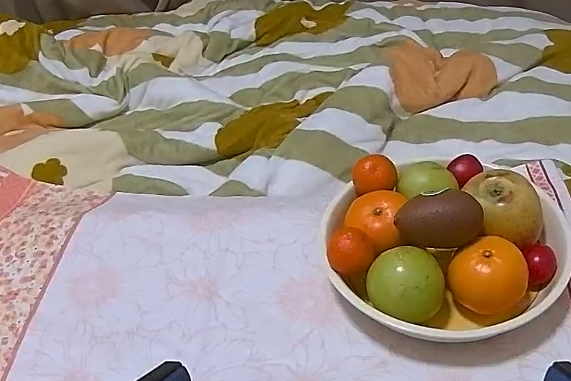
Operator: Is the left half of the image free of the small red fruit at 540,256?
Robot: Yes.
Operator: Sliding the brown kiwi toward the small red fruit at 540,256? Push it left or right, as the camera sees it?
Robot: Right.
Operator: If the arm reached for the image centre instead of the brown kiwi, which way would it be off from the brown kiwi, left or right?
Robot: Left.
